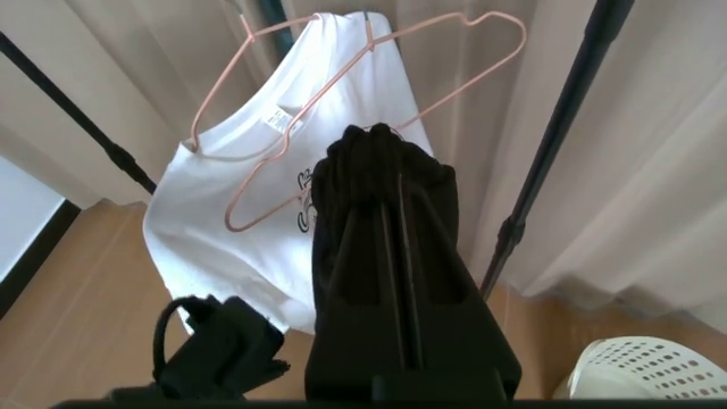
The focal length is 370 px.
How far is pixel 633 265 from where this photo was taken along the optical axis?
2.968 feet

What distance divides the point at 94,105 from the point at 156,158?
9.02 inches

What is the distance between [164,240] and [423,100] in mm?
470

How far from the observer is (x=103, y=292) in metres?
1.510

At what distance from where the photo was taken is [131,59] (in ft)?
2.456

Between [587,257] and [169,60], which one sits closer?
[169,60]

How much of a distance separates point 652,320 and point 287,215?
132.0 centimetres

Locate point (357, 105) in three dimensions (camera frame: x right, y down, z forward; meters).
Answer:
(-0.004, -0.145, 0.542)

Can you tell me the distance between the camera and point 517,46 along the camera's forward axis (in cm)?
50.8

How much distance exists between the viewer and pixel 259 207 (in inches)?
19.35

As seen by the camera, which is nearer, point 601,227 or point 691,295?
point 601,227

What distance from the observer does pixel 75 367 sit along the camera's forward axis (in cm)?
135.1

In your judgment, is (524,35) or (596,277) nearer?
(524,35)

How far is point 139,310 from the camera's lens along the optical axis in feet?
4.751

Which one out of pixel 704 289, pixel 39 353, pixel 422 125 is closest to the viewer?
pixel 422 125

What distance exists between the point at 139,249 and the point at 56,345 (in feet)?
1.480

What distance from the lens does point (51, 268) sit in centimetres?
159.9

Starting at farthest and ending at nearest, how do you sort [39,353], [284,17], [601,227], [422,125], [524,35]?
1. [39,353]
2. [601,227]
3. [422,125]
4. [284,17]
5. [524,35]

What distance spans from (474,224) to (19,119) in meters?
1.351

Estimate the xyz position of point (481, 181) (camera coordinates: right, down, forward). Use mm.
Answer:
(261, -49, 799)

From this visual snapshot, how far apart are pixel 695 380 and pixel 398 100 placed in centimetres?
102.1

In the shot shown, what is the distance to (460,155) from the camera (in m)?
0.827

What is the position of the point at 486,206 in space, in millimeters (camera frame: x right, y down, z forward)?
(291, 5, 851)
